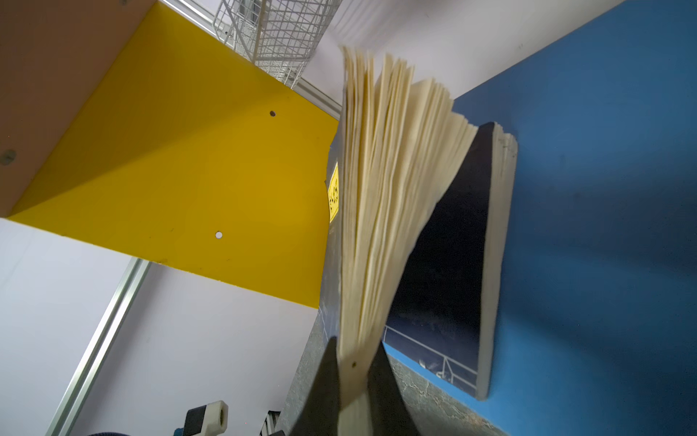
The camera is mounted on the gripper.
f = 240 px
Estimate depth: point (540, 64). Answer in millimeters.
Approximately 153 mm
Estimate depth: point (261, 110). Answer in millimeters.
Approximately 257 mm
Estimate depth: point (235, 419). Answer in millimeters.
Approximately 591 mm
